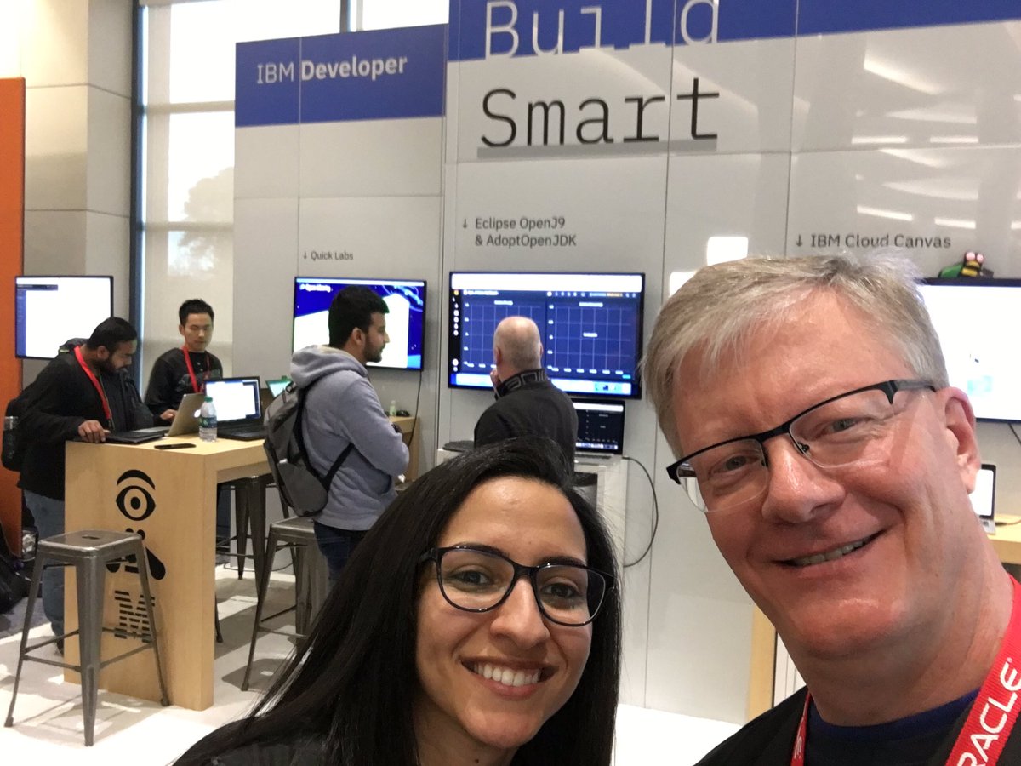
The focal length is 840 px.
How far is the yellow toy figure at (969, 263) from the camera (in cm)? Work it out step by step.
Edge pixels: (937, 275), (993, 273)
Actual size ~ 22.7 cm
Size in pixels = sqrt((993 - 937)**2 + (275 - 273)**2) = 56 px
Depth = focal length * actual size / size in pixels = 840 * 22.7 / 56 = 340.5 cm
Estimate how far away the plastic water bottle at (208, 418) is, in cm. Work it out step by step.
Edge pixels: (208, 396), (208, 441)
Actual size ~ 22.6 cm
Size in pixels = 441 - 396 = 45 px
Depth = focal length * actual size / size in pixels = 840 * 22.6 / 45 = 421.9 cm
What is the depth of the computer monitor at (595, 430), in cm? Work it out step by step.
Edge pixels: (598, 400), (598, 454)
Actual size ~ 25.7 cm
Size in pixels = 454 - 400 = 54 px
Depth = focal length * actual size / size in pixels = 840 * 25.7 / 54 = 399.8 cm
